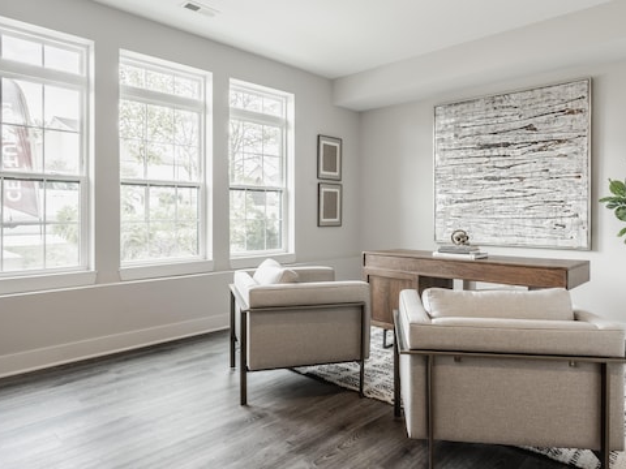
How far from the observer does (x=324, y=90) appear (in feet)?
18.4

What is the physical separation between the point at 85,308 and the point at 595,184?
461 cm

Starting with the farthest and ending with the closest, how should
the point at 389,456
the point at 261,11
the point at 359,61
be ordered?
the point at 359,61
the point at 261,11
the point at 389,456

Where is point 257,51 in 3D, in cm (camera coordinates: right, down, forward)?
(-58, -193, 475)

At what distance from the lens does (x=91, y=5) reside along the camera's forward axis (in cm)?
371

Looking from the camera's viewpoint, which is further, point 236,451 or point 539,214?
point 539,214

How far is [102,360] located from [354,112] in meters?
4.21

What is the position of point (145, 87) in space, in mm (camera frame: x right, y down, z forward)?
(-1511, -1329, 4143)

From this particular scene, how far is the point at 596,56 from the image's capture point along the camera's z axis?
12.6ft

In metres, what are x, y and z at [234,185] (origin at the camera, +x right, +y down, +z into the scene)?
(-0.83, -0.52, 4.82)

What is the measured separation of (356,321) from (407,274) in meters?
1.03

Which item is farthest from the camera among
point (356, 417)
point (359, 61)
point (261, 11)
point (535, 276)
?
point (359, 61)

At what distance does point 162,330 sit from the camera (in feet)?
13.5

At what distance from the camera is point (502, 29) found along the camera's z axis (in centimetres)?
403

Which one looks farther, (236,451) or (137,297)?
(137,297)

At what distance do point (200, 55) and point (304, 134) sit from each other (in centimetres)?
153

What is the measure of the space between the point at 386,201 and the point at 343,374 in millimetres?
3132

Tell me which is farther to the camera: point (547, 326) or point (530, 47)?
point (530, 47)

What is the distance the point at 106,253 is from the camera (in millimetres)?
3841

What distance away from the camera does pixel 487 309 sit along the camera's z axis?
6.40ft

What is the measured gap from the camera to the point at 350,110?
5965 millimetres

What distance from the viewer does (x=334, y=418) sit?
2493mm

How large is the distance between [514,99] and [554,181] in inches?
38.1
